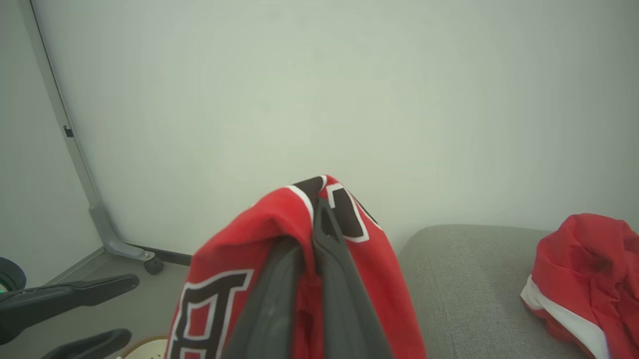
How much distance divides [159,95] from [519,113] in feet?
2.769

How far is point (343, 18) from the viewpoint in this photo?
0.466 metres

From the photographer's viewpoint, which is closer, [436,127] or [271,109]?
[436,127]

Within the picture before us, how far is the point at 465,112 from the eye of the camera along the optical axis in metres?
0.489

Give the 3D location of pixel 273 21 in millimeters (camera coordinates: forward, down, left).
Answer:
(498, -366, 95)

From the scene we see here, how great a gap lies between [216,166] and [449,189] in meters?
0.611

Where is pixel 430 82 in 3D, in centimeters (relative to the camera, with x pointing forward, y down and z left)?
(48.0, -23.2, -21.8)

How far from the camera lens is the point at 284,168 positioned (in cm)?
64.8

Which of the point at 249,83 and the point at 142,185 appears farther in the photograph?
the point at 142,185

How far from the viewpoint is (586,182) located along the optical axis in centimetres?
48.2

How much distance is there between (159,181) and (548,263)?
924 mm

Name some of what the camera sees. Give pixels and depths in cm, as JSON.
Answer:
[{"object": "grey metal frame leg", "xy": [104, 230], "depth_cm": 86.0}, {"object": "black castor", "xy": [154, 265], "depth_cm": 84.6}, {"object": "bare white wall", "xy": [319, 99], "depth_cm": 55.2}]

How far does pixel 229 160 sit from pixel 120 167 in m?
0.408

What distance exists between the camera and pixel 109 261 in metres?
0.906

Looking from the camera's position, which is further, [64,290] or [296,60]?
[296,60]

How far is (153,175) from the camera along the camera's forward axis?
0.760 m

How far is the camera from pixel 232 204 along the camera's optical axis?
0.738 m

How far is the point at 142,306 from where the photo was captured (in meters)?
0.737
